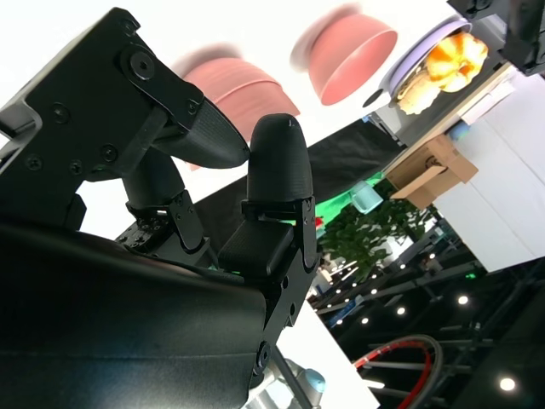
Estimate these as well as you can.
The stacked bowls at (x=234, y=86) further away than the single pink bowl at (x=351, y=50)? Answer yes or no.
No.
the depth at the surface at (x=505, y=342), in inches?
Looks like 122.0 in.
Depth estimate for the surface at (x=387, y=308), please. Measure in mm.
Roughly 4576 mm from the viewpoint.
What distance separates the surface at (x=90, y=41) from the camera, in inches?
Estimated at 2.5 in.
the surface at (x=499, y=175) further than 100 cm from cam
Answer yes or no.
Yes.
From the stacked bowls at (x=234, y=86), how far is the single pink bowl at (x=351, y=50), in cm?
Straight line: 14.1 cm.
